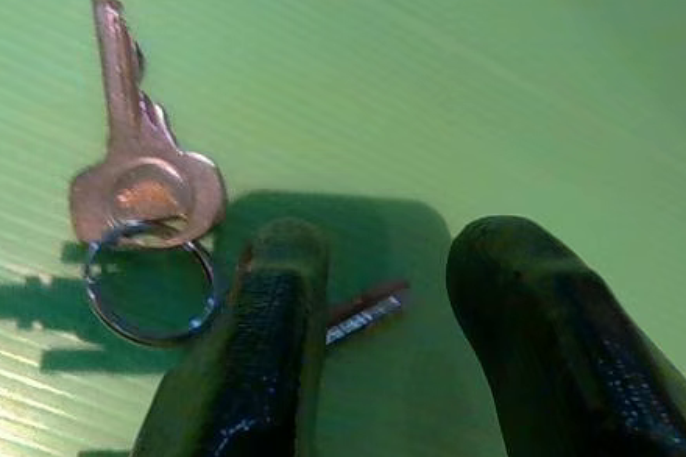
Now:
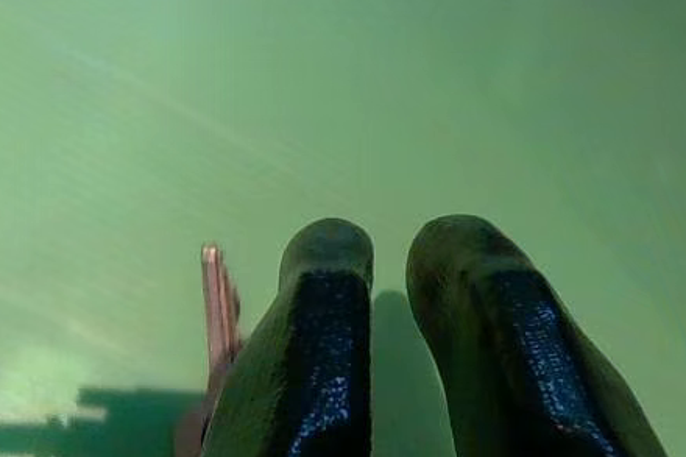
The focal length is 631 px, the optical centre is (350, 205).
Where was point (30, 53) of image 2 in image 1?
out of view
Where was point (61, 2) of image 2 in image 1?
out of view
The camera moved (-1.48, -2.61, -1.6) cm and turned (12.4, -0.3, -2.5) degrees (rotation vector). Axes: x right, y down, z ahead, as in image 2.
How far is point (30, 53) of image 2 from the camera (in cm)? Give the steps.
In image 1: out of view, so can't triangulate
Depth by eye ≈ 14.9 cm
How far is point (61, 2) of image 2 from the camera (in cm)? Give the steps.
In image 1: out of view, so can't triangulate
Depth by eye ≈ 15.9 cm
